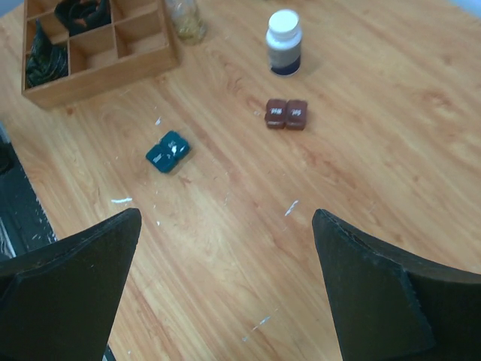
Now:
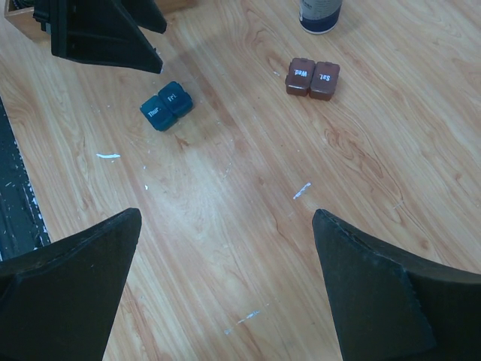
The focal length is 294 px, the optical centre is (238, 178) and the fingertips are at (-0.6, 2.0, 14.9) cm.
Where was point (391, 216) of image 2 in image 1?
[368, 218]
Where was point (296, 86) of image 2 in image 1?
[274, 122]
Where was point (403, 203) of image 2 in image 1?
[376, 206]
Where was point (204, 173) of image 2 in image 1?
[206, 204]
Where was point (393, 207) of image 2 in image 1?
[368, 211]
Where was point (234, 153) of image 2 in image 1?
[230, 184]
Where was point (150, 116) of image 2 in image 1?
[155, 162]
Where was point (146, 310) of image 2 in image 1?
[171, 330]
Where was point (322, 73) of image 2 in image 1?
[293, 109]
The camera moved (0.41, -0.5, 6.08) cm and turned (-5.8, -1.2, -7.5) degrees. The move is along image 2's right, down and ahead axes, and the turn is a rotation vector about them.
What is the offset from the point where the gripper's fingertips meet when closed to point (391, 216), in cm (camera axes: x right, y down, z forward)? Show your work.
Same point in image 1: (368, 218)
Lens distortion: small
Corrected for the turn = (368, 218) rotated by (5.8, 1.2, 7.5) degrees = (369, 205)
Disparity in x = 369 − 391 = -22 px
Pixels from centre = 369 − 238 = 131 px
Depth = (focal length × move right − pixels from centre × move ahead) ÷ disparity = (294 × 0.41 − 131 × 6.08) ÷ (-22) = (120.54 − 796.48) ÷ (-22) = -675.94 ÷ (-22) = 30.7 cm
Right of the camera ≈ 16.2 cm
Down from the camera ≈ 4.0 cm
Offset = (right, down, depth) − fingertips = (16.2, 4.0, 30.7) − (-0.6, 2.0, 14.9) = (16.8, 2.0, 15.8) cm
If I closed now, would that point be between the fingertips? no
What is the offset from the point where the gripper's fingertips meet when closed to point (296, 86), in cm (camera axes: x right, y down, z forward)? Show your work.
Same point in image 1: (274, 122)
Lens distortion: small
Corrected for the turn = (274, 122) rotated by (5.8, 1.2, 7.5) degrees = (290, 96)
Disparity in y = 96 − 86 = 10 px
Pixels from centre = 96 − 178 = -82 px
Depth = (focal length × move down − pixels from centre × move ahead) ÷ disparity = (294 × (-0.5) − (-82) × 6.08) ÷ 10 = (-147 − (-498.56)) ÷ 10 = 351.56 ÷ 10 = 35.2 cm
Right of the camera = (x − centre x) × depth ÷ focal length = (296 − 238) × 35.2 ÷ 294 = 6.9 cm
Down from the camera = (y − centre y) × depth ÷ focal length = (86 − 178) × 35.2 ÷ 294 = -11.0 cm
Offset = (right, down, depth) − fingertips = (6.9, -11.0, 35.2) − (-0.6, 2.0, 14.9) = (7.5, -13.0, 20.3) cm
If I closed now, would that point be between the fingertips? no
